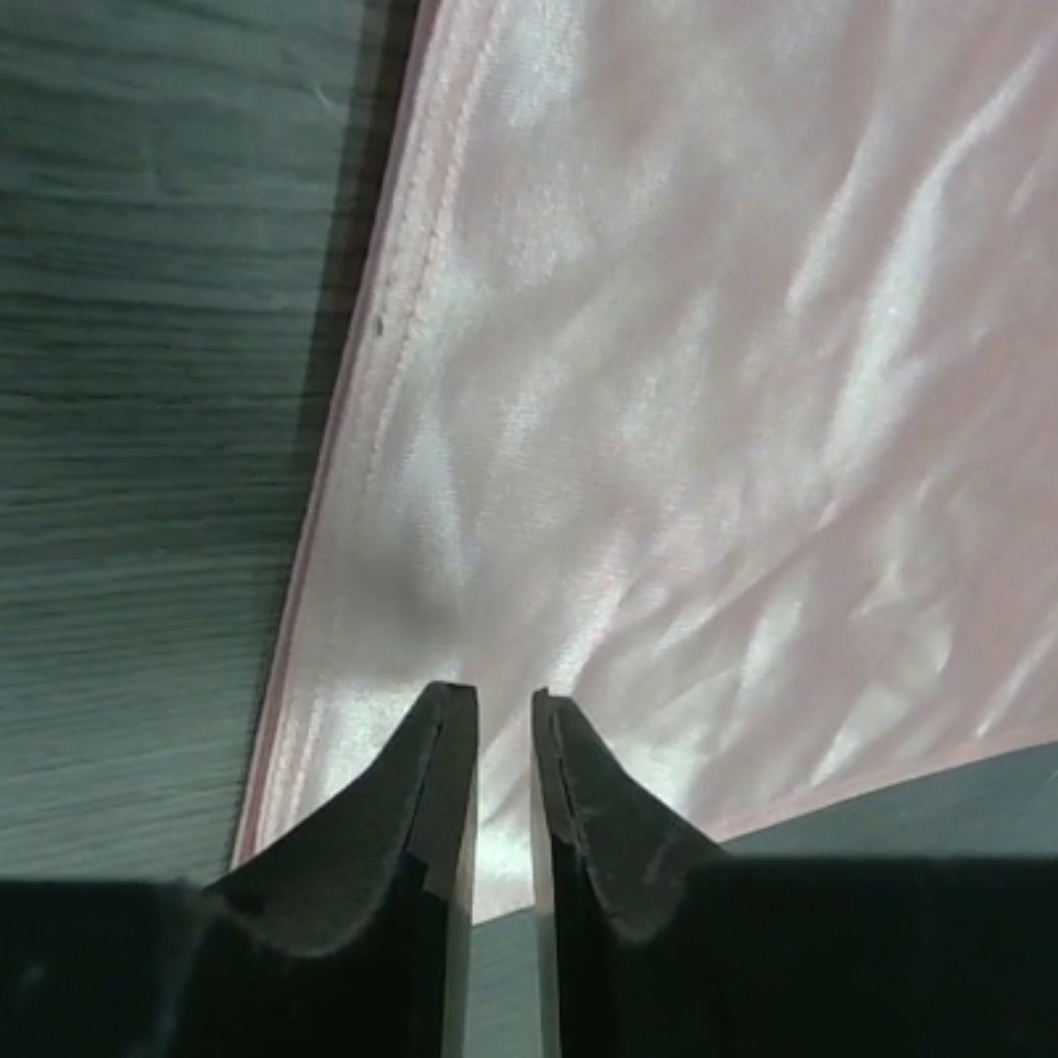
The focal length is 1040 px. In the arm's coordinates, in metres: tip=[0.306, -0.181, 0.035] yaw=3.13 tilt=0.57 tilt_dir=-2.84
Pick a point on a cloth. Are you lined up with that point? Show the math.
Cloth: at (850, 399)
Going straight down, the gripper lands at: (428, 623)
Error right in the picture ~ 0.088 m
Error up in the picture ~ 0.013 m
Picture right, in the arm's axes = (cos(yaw), sin(yaw)) = (cos(3.13), sin(3.13)) = (-1.000, 0.012)
Picture up, in the arm's axes = (-sin(yaw), cos(yaw)) = (-0.012, -1.000)
Move = error right * picture right + error up * picture up = 0.088 * (-1.000, 0.012) + 0.013 * (-0.012, -1.000) = (-0.088, -0.012) m
New position = tip + move = (0.306, -0.181) + (-0.088, -0.012) = (0.218, -0.193) m
Distance to move = sqrt((-0.088)**2 + (-0.012)**2) = 0.089 m
Lined up (within 0.02 m)? 0.089 >= 0.02, so no
